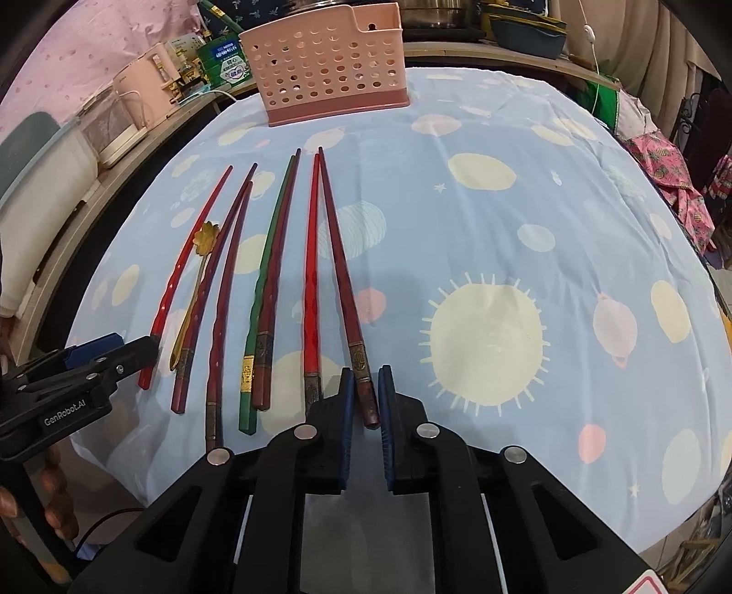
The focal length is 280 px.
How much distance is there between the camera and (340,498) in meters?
0.099

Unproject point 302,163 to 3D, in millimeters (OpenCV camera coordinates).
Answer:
(-59, -129, 227)

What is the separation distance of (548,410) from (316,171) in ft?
0.752

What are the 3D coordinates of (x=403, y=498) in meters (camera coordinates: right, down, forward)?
(0.015, 0.078, 0.096)

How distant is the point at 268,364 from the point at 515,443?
121 mm

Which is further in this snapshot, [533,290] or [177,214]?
[177,214]

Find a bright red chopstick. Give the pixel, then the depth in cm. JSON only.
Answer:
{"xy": [311, 273], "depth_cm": 15.7}

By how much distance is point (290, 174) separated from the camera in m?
0.218

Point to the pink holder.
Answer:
(327, 63)

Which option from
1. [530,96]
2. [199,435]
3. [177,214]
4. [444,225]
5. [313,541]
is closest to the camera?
[313,541]

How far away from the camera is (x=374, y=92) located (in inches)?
10.36

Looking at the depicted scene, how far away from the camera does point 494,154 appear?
0.193 meters

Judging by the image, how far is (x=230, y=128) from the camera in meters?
0.330

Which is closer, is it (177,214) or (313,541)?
(313,541)

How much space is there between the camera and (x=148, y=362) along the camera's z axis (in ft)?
0.457

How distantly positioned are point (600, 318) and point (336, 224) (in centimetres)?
16.9

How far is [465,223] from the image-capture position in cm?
16.0

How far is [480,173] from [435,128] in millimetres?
81

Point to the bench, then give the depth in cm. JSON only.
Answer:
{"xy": [571, 192], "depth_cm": 16.3}

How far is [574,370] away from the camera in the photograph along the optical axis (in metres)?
0.108
